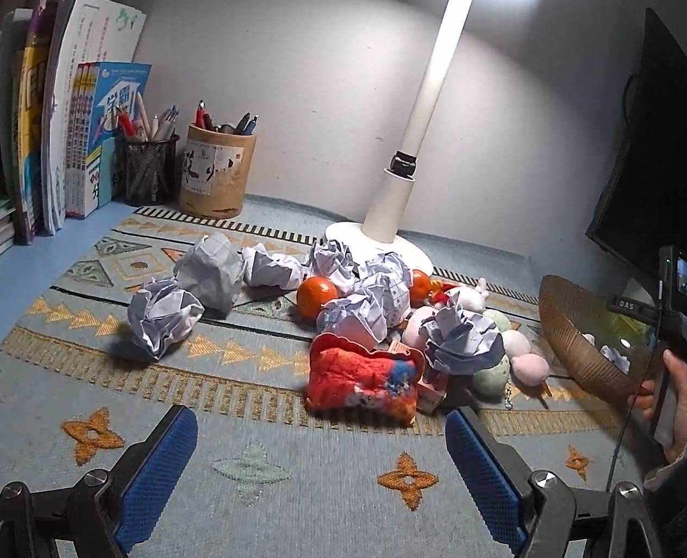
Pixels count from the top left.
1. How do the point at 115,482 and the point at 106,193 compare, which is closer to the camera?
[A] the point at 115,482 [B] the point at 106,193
A
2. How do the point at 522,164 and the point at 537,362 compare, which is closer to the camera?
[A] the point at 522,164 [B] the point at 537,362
B
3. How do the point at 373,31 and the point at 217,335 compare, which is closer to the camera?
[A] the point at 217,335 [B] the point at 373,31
A
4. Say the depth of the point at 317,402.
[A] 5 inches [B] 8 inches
B
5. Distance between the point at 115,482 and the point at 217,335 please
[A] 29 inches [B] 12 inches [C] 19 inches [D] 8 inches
D
